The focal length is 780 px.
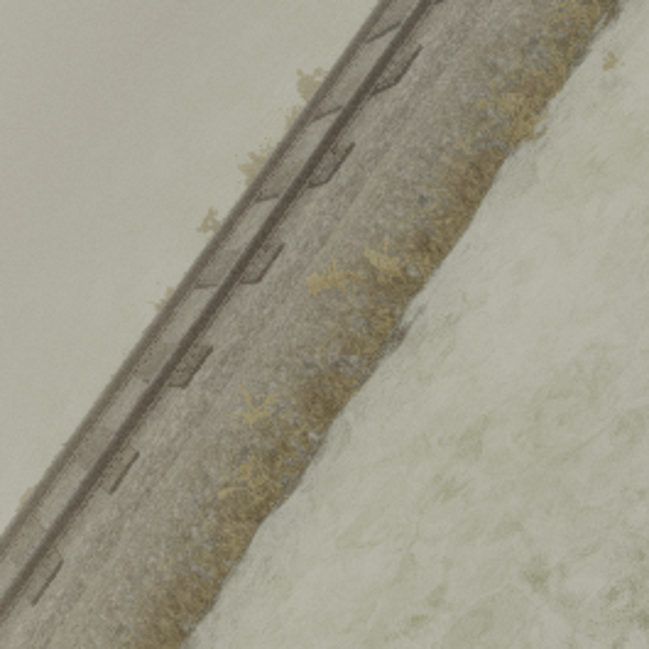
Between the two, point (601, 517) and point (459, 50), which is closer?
point (601, 517)

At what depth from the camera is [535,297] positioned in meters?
7.31

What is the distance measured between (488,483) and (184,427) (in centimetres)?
339

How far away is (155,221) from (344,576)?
18.3 metres

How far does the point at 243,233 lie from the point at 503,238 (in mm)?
3922

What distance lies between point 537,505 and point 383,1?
849 cm

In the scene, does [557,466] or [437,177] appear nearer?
[557,466]

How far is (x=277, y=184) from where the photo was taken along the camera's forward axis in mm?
10648

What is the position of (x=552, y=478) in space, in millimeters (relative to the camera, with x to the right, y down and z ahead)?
(1632, 1137, 5631)

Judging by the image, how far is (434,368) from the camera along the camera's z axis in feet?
24.6

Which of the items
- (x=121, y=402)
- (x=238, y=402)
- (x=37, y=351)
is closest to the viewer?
(x=238, y=402)

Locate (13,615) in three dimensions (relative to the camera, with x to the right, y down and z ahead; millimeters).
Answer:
(-3421, 3190, 7991)

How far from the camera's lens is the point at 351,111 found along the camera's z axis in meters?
9.95

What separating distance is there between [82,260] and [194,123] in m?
6.32

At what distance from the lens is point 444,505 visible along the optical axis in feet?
20.5

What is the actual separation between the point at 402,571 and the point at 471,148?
428 centimetres

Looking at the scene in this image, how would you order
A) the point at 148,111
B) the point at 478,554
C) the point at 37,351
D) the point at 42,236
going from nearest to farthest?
1. the point at 478,554
2. the point at 37,351
3. the point at 148,111
4. the point at 42,236

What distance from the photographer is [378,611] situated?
19.5ft

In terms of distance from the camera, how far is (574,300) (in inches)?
270

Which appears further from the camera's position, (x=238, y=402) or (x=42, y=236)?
(x=42, y=236)

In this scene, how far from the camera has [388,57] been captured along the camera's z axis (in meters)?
10.2

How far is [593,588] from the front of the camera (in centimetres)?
474
